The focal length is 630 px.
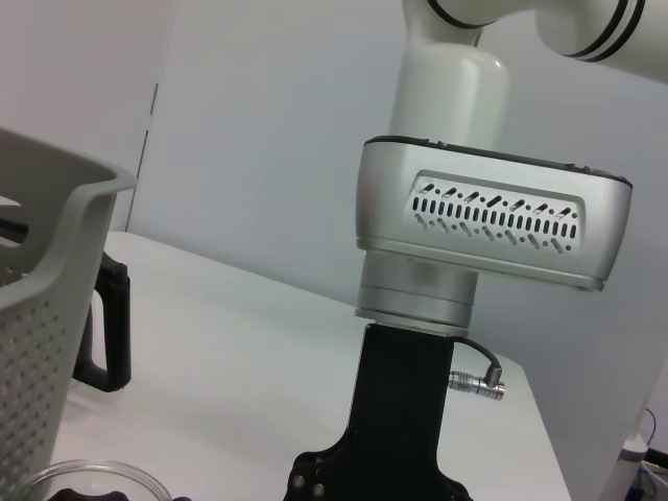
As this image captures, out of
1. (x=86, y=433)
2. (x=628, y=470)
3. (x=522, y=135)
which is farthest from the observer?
(x=628, y=470)

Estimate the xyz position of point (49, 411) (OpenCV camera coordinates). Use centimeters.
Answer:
(-13.7, 7.8, 31.6)

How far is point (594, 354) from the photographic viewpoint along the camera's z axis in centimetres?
85.0

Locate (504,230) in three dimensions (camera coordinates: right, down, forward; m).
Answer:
(0.075, -0.010, 0.271)

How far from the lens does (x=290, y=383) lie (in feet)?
1.932

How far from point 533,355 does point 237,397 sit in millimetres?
479

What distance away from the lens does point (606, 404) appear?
86.0cm

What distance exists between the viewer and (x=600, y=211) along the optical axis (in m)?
0.270

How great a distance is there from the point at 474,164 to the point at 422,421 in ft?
0.394

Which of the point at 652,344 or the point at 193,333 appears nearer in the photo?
the point at 193,333

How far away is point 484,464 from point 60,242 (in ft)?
1.373

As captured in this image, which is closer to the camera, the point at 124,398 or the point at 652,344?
the point at 124,398

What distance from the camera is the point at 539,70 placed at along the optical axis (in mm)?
793

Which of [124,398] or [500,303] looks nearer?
[124,398]

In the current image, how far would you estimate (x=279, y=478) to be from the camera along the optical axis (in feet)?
1.459

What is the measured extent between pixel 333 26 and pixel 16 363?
0.659 metres

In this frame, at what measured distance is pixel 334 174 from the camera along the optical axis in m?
0.852

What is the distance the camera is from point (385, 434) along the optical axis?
0.298m

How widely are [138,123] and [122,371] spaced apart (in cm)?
49.0

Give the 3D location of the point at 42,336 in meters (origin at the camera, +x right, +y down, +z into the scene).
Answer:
(-0.126, 0.036, 0.283)

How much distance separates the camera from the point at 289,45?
830 millimetres

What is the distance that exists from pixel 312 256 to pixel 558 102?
37.1 centimetres

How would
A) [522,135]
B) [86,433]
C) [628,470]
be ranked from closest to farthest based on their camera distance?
[86,433] < [522,135] < [628,470]
